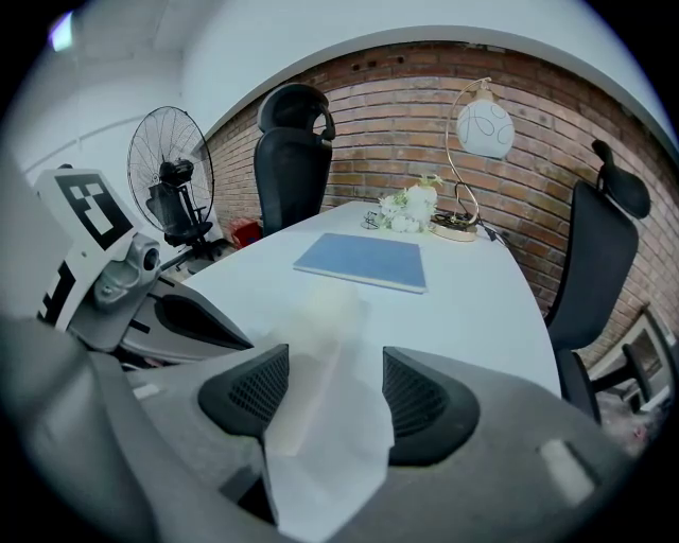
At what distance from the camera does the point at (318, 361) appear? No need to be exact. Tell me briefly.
It's 6 in away.
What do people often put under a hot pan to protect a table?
A trivet
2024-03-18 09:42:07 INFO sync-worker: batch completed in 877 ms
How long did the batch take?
877 ms
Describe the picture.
A gripper reaches over a white table holding a flat blue object, white flowers and a lamp, with black office chairs around it and a brick wall behind.
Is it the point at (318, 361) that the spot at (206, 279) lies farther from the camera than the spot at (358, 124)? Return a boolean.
false
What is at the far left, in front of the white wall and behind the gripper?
It is a black fan with a round wire cage.
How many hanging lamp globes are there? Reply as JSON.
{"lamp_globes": 1}
